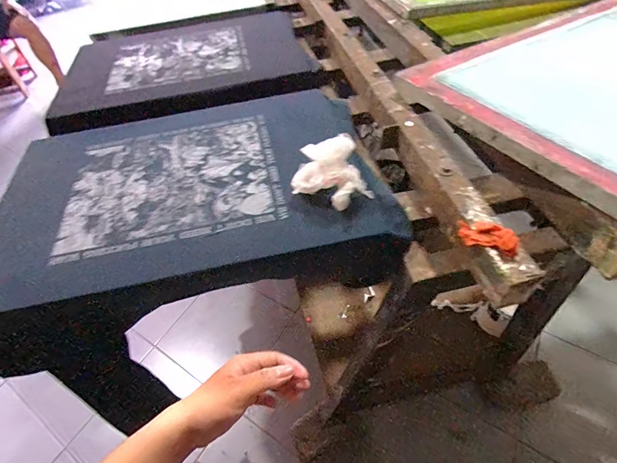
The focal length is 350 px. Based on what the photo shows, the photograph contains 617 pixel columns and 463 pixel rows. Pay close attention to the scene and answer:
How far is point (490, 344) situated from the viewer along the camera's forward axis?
106.7 cm

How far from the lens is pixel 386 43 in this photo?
0.835 m

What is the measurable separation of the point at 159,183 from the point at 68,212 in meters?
0.148

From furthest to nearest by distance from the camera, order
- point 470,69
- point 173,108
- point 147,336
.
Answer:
point 147,336 > point 173,108 > point 470,69

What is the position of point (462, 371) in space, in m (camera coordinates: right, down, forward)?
(0.457, 0.417, 1.089)

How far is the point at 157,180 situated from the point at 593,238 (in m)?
0.612

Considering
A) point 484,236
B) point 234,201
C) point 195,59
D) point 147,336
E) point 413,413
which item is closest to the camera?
point 484,236

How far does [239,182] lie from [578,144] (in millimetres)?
484

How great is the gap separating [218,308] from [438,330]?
81.7cm

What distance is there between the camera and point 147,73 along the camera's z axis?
2.592ft

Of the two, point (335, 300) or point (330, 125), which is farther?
point (335, 300)

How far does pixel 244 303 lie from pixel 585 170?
1.212 meters

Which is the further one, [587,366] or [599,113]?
[587,366]

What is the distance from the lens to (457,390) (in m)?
1.083

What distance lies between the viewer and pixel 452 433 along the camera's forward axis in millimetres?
1068

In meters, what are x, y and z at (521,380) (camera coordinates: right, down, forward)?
(0.615, 0.430, 1.070)

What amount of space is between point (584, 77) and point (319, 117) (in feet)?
1.466

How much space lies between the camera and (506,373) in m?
1.065

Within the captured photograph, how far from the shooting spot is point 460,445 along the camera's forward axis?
41.75 inches

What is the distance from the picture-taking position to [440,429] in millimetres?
1074

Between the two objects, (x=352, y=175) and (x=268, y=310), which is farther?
(x=268, y=310)

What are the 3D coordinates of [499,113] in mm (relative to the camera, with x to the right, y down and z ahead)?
(272, -170, 510)

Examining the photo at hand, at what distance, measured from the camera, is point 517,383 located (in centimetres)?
107.0
